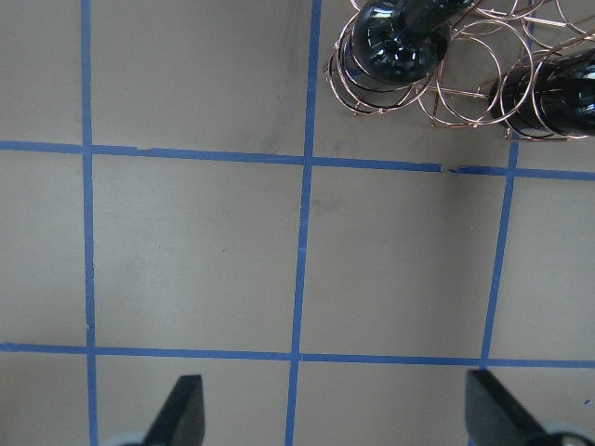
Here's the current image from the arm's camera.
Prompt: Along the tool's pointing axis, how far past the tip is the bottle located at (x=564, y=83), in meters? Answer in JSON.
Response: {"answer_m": 0.200}

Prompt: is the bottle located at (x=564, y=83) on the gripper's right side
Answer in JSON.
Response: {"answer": true}

